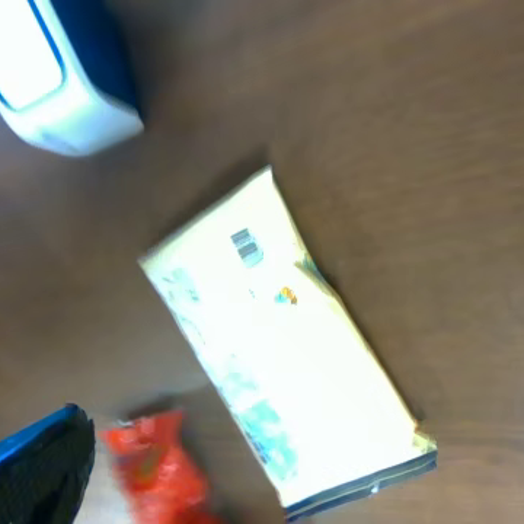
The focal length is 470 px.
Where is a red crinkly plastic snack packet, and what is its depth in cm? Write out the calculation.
Location: (165, 485)
Endpoints: (124, 490), (194, 465)
Apparent span = sqrt((194 - 124)^2 + (490 - 465)^2) = 74 px
Actual span: about 6.4 cm
Distance = focal length * actual span / apparent span = 470 * 6.4 / 74 = 40.6 cm
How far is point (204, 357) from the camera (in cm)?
35.1
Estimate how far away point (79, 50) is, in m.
0.324
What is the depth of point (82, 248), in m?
0.431
